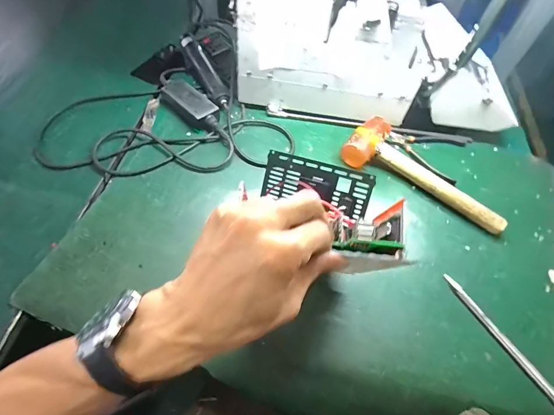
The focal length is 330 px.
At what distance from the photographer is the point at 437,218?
55.2 cm

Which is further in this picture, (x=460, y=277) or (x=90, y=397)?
(x=460, y=277)

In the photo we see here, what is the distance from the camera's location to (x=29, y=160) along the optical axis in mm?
553

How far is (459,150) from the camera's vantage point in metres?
0.639

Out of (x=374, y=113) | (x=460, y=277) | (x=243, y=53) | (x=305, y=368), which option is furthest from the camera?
(x=374, y=113)

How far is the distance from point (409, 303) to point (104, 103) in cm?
60.7

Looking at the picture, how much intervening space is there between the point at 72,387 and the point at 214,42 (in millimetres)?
692

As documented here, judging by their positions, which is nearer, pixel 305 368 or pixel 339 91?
pixel 305 368

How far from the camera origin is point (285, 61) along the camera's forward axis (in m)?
0.554

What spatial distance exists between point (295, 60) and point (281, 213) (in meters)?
0.426

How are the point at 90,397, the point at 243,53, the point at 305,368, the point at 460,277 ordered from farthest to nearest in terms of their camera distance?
the point at 243,53, the point at 460,277, the point at 305,368, the point at 90,397

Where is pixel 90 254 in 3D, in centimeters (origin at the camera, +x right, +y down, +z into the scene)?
(-26.4, 6.6, 46.8)

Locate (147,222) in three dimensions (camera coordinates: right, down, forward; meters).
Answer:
(-0.193, 0.023, 0.495)

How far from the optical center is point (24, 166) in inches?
21.67

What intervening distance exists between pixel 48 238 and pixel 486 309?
63.3cm

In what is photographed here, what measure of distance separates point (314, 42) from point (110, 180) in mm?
401

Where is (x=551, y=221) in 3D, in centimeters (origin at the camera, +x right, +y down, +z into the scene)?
(46.6, 2.4, 56.3)

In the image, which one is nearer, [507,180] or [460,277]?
[460,277]

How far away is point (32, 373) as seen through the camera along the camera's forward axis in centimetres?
25.4

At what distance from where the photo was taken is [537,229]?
0.549 meters

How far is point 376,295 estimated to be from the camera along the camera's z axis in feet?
1.525

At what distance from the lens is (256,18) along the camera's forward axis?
0.498 metres

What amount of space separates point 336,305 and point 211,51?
1.870 feet
